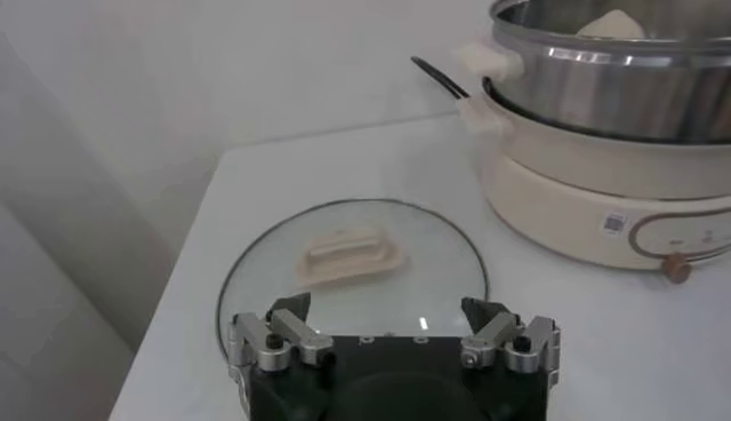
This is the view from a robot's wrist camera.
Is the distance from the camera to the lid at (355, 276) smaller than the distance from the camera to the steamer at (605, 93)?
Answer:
No.
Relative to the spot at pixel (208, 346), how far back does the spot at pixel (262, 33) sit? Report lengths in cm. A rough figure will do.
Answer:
Looks like 22 centimeters.
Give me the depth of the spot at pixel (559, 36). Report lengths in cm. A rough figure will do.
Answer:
Maybe 29 centimeters.
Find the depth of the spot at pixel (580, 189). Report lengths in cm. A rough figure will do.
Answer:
That's 34 centimeters.
